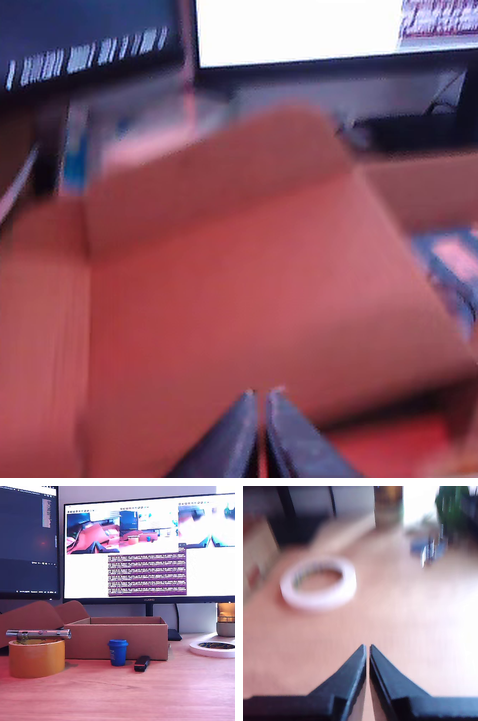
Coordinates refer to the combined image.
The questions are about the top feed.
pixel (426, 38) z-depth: 47.6 centimeters
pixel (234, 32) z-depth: 45.5 centimeters
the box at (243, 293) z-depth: 37.4 centimeters
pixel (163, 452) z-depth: 30.2 centimeters
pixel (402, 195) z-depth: 47.3 centimeters
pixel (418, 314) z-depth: 28.2 centimeters
